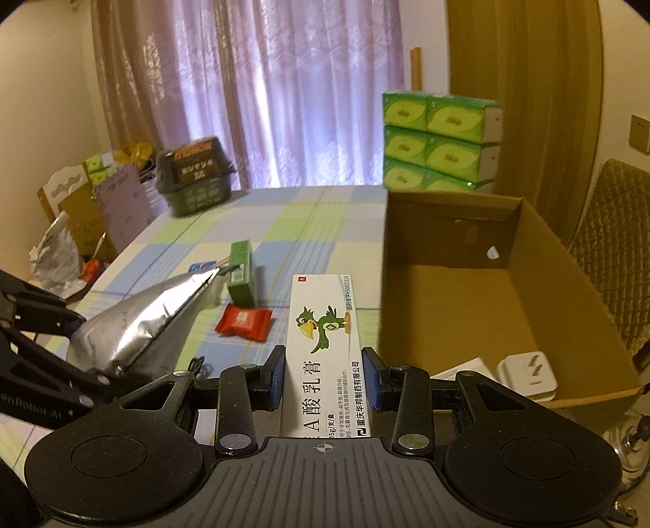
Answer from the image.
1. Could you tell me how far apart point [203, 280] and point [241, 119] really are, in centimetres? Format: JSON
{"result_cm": 155.9}
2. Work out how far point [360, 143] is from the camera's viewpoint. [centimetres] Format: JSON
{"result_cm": 147.7}
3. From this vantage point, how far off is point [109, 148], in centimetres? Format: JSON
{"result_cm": 153.6}
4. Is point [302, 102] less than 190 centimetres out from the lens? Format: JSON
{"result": true}
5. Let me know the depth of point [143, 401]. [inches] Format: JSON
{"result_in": 2.7}
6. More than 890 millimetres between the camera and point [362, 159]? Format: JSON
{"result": true}
